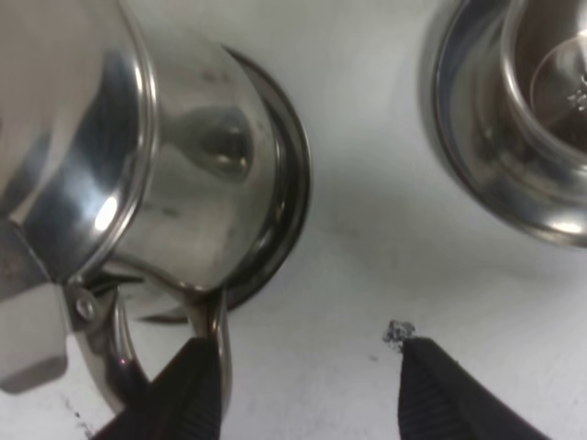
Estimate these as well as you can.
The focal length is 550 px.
From the lens, the shiny rounded stainless steel teapot located at x=175, y=183 is about 4.3in away.
From the viewpoint of this photo, the flat round steel coaster dish located at x=292, y=196 is 7.0in away.
From the look of it, the round steel saucer located at x=459, y=120 is 6.6in from the camera.
The depth at the spot at pixel x=285, y=119 is 7.1in.
Taking depth into account, the loop handle located at x=218, y=316 and the flat round steel coaster dish located at x=292, y=196 are 1.8in apart.
Along the camera's viewing axis, the loop handle located at x=218, y=316 is 7.0in out.
Comparing the spot at pixel x=77, y=151 and the small shiny steel teacup located at x=550, y=82, the smaller distance from the camera belongs to the spot at pixel x=77, y=151.
